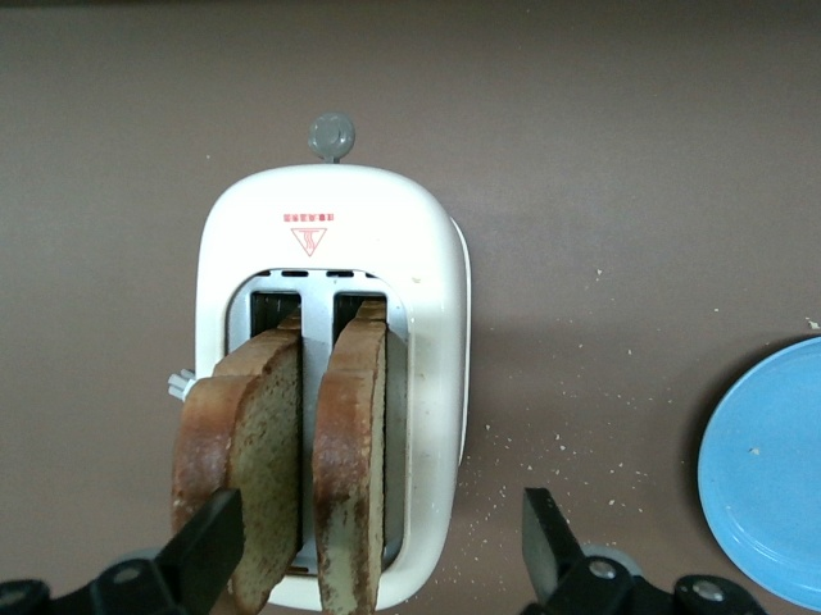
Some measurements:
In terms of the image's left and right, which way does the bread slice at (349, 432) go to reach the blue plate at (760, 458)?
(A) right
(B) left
A
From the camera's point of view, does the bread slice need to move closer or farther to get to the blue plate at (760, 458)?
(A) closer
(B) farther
B
